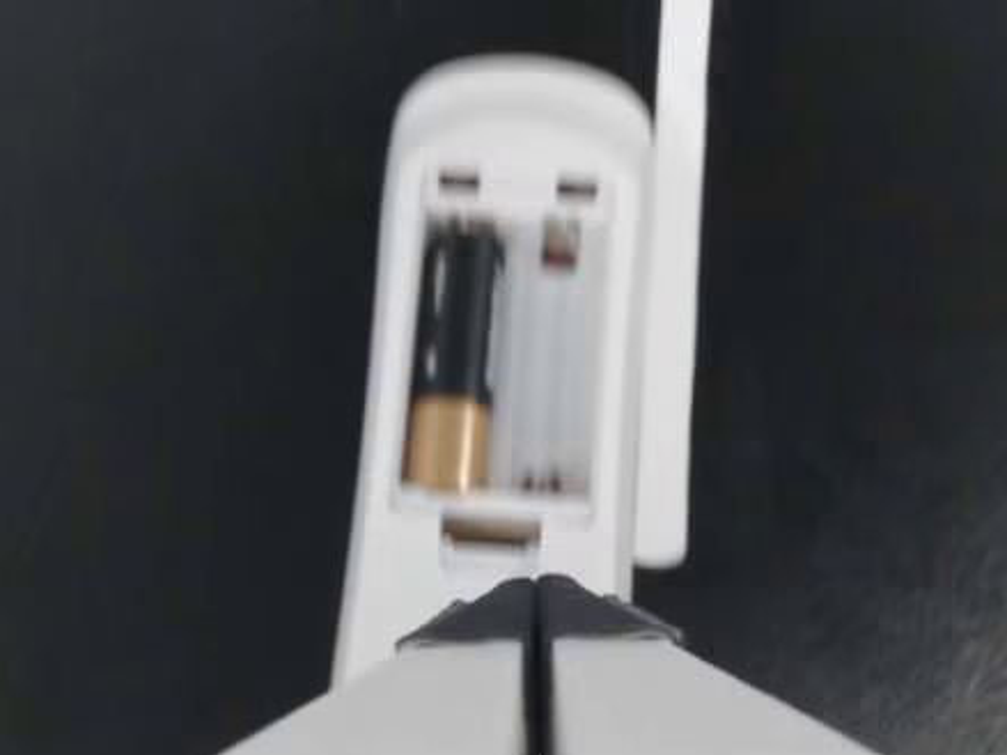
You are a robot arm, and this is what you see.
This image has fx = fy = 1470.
- the black-and-copper battery at (448, 446) width: 1.3 centimetres.
